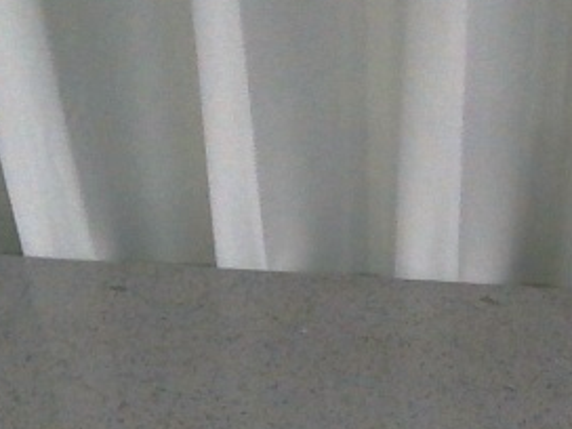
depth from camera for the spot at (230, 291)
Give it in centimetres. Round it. around 65 centimetres
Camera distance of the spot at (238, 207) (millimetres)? around 656 millimetres
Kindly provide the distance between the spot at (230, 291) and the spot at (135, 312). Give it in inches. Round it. around 3 inches
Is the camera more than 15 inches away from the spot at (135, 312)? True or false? true
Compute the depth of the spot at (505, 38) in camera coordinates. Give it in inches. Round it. around 22 inches
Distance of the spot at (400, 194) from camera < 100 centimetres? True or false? true
